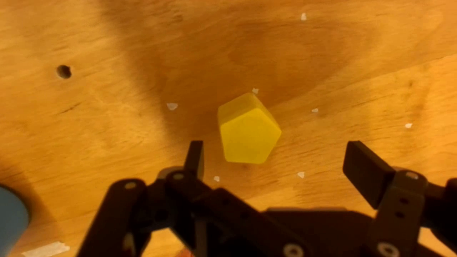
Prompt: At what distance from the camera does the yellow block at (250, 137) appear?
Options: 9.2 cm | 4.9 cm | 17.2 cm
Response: 17.2 cm

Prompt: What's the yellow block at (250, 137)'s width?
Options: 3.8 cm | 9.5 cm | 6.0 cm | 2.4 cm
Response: 3.8 cm

